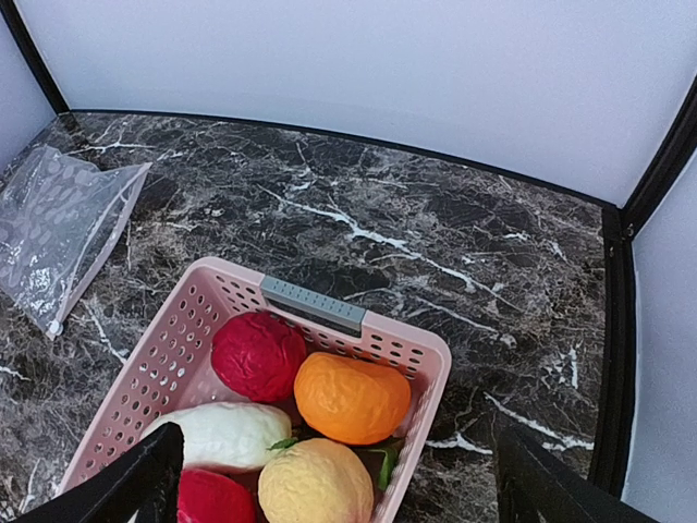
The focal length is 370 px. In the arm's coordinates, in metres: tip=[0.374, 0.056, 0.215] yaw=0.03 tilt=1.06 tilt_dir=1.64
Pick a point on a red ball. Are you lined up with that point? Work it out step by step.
Red ball: pixel (257, 356)
Where the gripper would land if lowered straight down: (355, 475)
Gap right in the image ≈ -0.067 m
Gap up in the image ≈ 0.080 m
Image right, in the arm's axes = (cos(yaw), sin(yaw)) = (cos(0.03), sin(0.03)) = (1.000, 0.030)
Image up, in the arm's axes = (-sin(yaw), cos(yaw)) = (-0.030, 1.000)
Move = gap right × image right + gap up × image up = -0.067 × (1.000, 0.030) + 0.080 × (-0.030, 1.000) = (-0.069, 0.078) m
Goal = tip + move = (0.374, 0.056) + (-0.069, 0.078) = (0.305, 0.134) m
Distance to move = √((-0.069)² + 0.078²) = 0.104 m
Lined up (within 0.02 m)? 0.104 ≥ 0.02, so no
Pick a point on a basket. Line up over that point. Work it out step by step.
Basket: pixel (168, 375)
Where the gripper would land if lowered straight down: (355, 475)
Gap right in the image ≈ -0.153 m
Gap up in the image ≈ 0.073 m
Image right, in the arm's axes = (cos(yaw), sin(yaw)) = (cos(0.03), sin(0.03)) = (1.000, 0.030)
Image up, in the arm's axes = (-sin(yaw), cos(yaw)) = (-0.030, 1.000)
Move = gap right × image right + gap up × image up = -0.153 × (1.000, 0.030) + 0.073 × (-0.030, 1.000) = (-0.155, 0.068) m
Goal = tip + move = (0.374, 0.056) + (-0.155, 0.068) = (0.219, 0.124) m
Distance to move = √((-0.155)² + 0.068²) = 0.169 m
Already lined up (within 0.02 m)? 0.169 ≥ 0.02, so no
